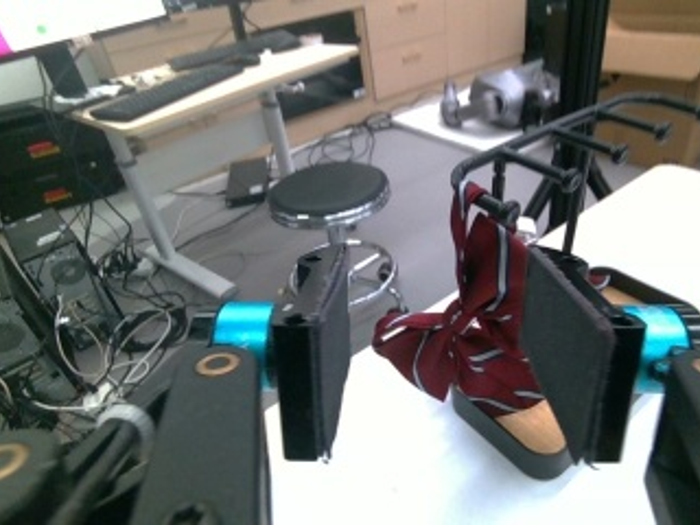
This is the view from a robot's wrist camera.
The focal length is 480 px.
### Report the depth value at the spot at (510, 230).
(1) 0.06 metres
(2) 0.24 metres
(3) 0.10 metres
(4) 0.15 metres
2

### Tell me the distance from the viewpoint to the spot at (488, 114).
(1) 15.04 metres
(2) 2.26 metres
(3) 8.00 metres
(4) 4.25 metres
2

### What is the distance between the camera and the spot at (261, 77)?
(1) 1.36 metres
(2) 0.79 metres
1

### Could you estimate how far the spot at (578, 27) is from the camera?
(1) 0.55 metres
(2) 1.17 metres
2

